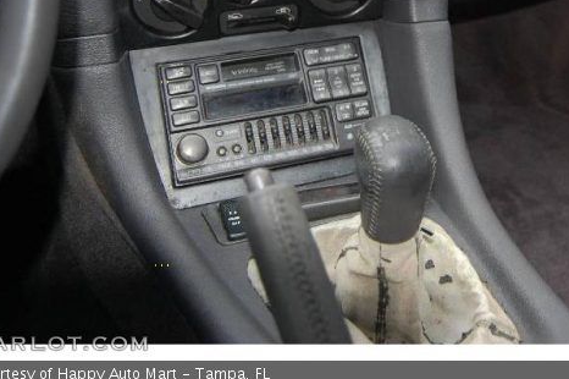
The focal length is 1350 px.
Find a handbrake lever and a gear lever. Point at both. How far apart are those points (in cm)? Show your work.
Handbrake lever: at (291, 263), depth ≈ 85.7 cm
Gear lever: at (403, 253), depth ≈ 102.5 cm
Gap across the image ≈ 7.5 cm
Depth gap = 102.5 - 85.7 = 16.8 cm
Straight-line distance = sqrt(gap across the image^2 + depth gap^2) = sqrt(7.5^2 + 16.8^2) = 18.4 cm
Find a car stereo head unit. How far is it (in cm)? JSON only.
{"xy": [264, 109], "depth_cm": 117.0}
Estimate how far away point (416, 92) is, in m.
1.208
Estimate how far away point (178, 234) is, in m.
1.086
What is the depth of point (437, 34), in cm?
122.3
